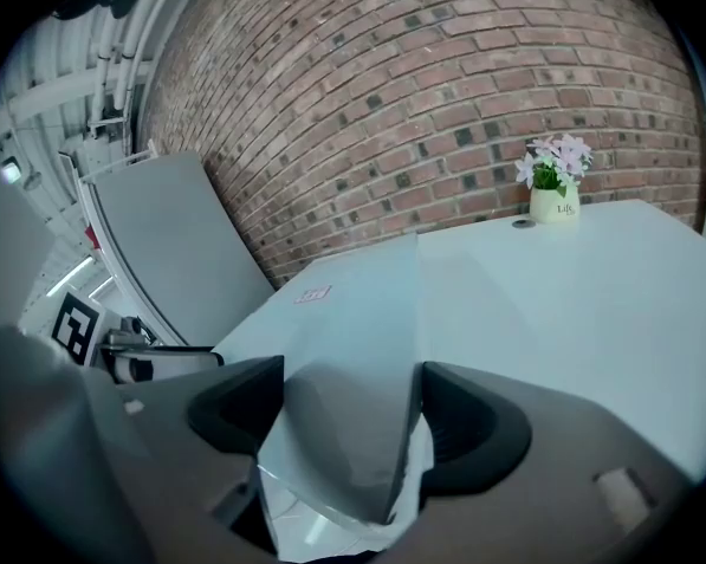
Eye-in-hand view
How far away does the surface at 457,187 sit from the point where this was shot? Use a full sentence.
Seen from the camera, the surface at 457,187 lies at a depth of 16.0 inches.
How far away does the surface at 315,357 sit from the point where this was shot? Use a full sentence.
Seen from the camera, the surface at 315,357 lies at a depth of 4.0 inches.
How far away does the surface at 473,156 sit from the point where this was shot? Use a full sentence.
Seen from the camera, the surface at 473,156 lies at a depth of 13.5 inches.
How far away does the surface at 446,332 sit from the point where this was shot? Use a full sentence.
Seen from the camera, the surface at 446,332 lies at a depth of 8.8 inches.
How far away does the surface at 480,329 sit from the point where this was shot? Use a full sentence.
Seen from the camera, the surface at 480,329 lies at a depth of 7.9 inches.
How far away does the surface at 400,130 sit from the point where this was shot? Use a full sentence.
Seen from the camera, the surface at 400,130 lies at a depth of 14.6 inches.
